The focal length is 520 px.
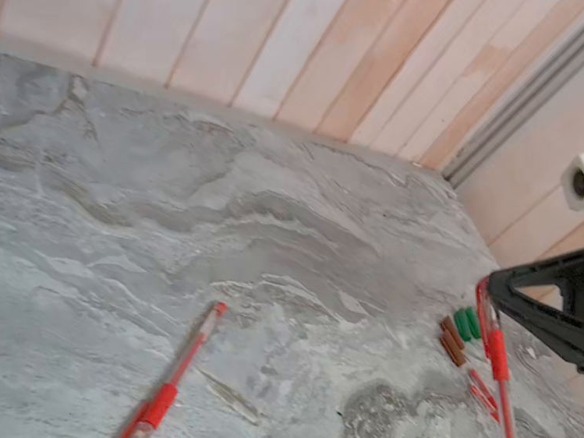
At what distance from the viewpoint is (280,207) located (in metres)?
0.54

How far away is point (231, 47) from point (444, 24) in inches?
11.21

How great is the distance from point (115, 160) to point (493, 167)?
2.207ft

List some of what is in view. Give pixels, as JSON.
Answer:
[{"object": "red pen", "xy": [507, 427]}]

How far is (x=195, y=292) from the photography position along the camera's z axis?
404 mm

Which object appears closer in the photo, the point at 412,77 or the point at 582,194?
the point at 582,194

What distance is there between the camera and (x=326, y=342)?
1.488 feet

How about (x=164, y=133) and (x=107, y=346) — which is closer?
(x=107, y=346)

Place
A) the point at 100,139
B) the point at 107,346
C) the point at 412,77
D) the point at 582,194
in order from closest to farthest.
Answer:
the point at 107,346 → the point at 582,194 → the point at 100,139 → the point at 412,77

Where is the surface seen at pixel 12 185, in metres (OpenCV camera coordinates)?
(-0.172, -0.015, 0.376)

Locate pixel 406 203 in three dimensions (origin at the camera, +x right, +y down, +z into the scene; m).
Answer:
(0.162, -0.017, 0.732)

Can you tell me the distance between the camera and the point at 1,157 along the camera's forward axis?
0.39m

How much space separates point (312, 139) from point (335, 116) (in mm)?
74

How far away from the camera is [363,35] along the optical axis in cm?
65.5

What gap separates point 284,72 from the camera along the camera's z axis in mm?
643

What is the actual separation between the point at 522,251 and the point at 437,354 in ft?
1.33

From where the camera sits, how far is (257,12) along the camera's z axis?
22.67 inches

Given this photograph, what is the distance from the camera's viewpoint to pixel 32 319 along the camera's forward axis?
322 millimetres
